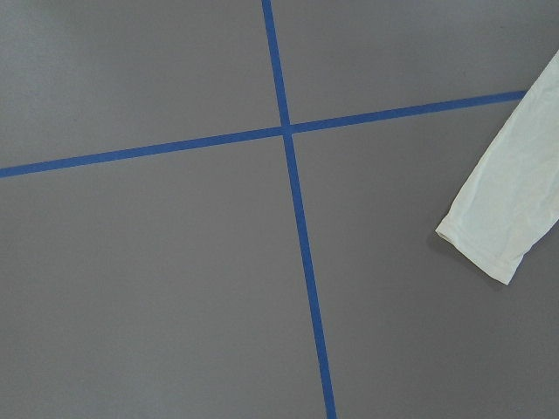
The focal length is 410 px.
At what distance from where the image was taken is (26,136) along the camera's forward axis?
0.443 metres

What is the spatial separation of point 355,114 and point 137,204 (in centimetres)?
25.7

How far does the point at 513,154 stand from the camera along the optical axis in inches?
17.39

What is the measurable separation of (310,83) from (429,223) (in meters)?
0.201

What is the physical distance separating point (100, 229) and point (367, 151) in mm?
300

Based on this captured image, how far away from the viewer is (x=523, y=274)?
435mm

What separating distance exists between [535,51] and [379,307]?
0.337 metres

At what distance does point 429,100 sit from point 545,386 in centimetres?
33.0

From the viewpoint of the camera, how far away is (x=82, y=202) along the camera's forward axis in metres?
0.437

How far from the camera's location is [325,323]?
43.0cm

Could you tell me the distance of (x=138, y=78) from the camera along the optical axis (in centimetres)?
44.8

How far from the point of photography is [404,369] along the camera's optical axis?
42.7cm

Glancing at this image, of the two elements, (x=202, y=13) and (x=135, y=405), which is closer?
(x=135, y=405)

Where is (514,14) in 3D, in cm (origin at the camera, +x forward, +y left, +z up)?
(45.7, -26.5, 22.4)

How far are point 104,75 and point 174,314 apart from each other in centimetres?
27.3

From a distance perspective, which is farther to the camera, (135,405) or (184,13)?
(184,13)

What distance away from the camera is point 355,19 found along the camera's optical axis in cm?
45.5

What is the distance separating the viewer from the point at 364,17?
0.456 metres

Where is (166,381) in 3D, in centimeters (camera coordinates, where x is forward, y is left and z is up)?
(42.5, 11.9, -17.8)

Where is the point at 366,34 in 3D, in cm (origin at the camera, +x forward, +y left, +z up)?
(45.4, -9.7, 19.9)
